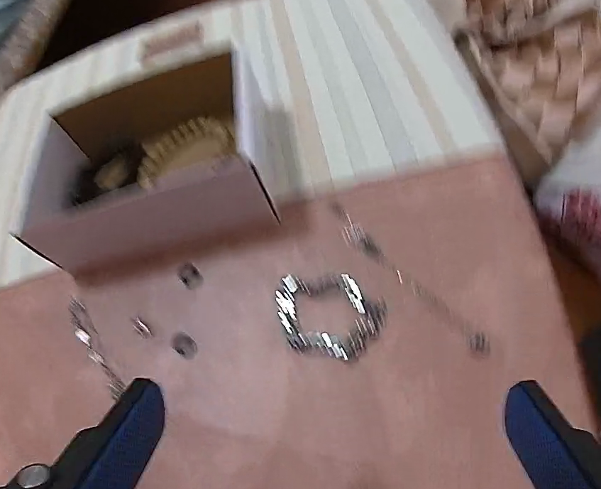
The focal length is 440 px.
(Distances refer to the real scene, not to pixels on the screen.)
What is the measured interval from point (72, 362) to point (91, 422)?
0.050 m

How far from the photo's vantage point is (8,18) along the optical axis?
576 millimetres

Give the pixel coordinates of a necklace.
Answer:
(407, 276)

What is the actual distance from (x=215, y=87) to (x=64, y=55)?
1.434 meters

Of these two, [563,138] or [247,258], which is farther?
[563,138]

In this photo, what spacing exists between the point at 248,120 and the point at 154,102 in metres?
0.122

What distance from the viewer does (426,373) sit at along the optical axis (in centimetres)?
23.6

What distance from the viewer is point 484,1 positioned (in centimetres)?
65.7

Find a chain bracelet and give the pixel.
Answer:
(326, 315)

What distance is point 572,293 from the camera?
2.074 ft

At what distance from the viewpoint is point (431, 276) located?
262mm

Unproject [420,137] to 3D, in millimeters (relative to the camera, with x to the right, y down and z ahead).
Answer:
(88, -80, 312)

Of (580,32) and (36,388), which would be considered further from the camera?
(580,32)

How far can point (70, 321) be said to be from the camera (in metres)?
0.301

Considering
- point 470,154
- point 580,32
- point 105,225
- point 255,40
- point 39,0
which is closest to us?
point 105,225

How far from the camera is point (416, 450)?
21.7 cm

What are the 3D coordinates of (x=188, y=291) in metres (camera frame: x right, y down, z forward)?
(-0.077, 0.032, 0.292)

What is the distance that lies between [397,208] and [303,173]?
7.4 cm

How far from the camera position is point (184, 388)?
26.1cm

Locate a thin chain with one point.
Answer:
(91,336)
